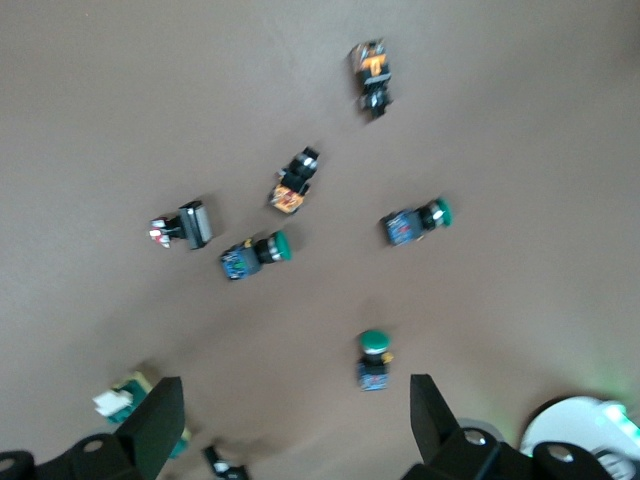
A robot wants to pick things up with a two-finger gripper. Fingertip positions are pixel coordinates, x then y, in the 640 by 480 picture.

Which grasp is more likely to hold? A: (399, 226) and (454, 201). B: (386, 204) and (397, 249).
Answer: B

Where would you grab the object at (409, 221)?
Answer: [[408, 199], [419, 241]]

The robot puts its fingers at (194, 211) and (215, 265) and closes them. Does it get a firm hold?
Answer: No

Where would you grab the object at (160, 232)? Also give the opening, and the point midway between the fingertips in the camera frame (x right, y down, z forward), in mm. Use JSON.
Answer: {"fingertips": [[174, 197], [194, 252]], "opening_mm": 69, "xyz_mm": [-160, -18, 450]}

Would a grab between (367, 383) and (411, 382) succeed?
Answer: No

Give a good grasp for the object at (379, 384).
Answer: [[351, 357], [397, 354]]

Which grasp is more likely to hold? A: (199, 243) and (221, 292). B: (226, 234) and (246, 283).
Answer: B

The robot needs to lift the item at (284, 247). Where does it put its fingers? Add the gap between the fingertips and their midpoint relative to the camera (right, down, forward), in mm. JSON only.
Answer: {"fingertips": [[246, 229], [265, 272]], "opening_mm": 59, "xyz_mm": [-80, 12, 470]}

